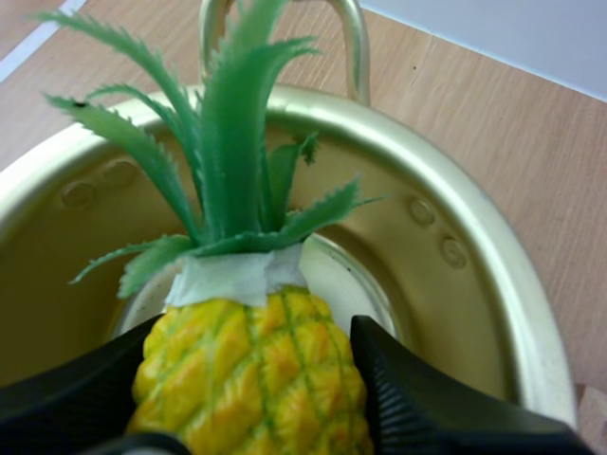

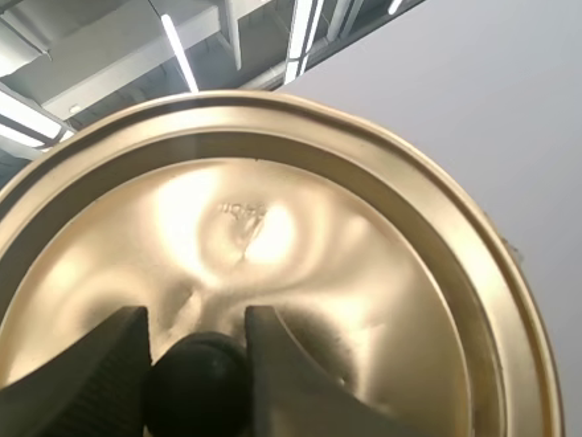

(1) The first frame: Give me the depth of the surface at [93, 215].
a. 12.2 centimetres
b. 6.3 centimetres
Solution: a
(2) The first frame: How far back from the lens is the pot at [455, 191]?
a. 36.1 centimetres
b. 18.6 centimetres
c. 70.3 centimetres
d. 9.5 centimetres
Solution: d
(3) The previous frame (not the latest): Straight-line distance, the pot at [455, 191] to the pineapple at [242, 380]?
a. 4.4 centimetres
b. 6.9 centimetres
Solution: b
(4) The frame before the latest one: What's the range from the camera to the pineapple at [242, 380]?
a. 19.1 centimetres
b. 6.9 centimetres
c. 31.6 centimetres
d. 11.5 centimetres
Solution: b
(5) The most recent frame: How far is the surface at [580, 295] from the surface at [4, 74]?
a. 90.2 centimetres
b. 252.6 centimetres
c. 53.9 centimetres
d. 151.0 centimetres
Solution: b
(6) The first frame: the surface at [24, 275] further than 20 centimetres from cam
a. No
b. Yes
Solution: a
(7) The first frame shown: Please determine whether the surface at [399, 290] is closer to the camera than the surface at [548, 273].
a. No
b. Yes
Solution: b
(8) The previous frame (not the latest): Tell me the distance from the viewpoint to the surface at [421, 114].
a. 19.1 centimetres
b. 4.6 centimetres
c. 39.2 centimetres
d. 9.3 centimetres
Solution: a
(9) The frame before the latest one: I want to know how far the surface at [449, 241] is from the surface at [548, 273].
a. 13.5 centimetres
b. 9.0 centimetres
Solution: b
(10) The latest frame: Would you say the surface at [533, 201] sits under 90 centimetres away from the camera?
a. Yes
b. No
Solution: a
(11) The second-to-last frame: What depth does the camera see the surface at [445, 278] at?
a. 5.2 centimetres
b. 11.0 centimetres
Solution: b
